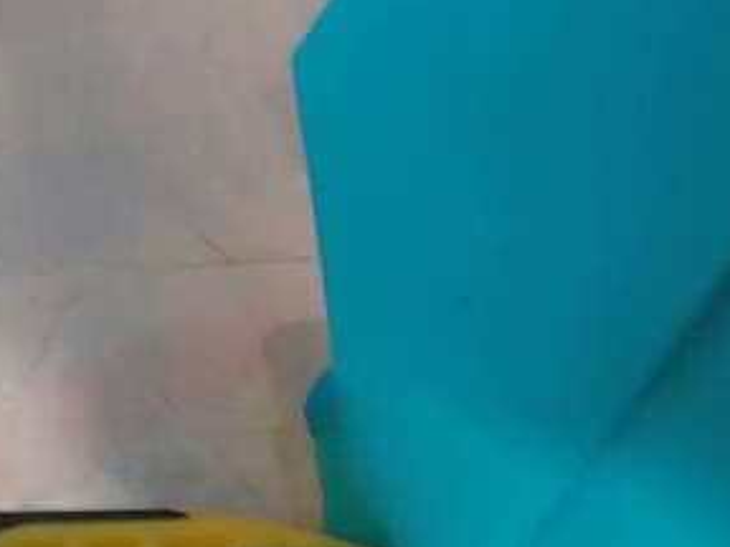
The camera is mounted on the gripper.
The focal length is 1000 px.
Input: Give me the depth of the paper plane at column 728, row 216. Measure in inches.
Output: 3.6
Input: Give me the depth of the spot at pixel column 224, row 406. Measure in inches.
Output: 6.5
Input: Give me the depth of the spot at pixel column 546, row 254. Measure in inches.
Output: 4.2
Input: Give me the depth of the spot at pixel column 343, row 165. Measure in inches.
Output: 5.0
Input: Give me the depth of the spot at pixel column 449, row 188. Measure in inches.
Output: 4.5
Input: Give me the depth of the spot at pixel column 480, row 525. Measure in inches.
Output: 5.0
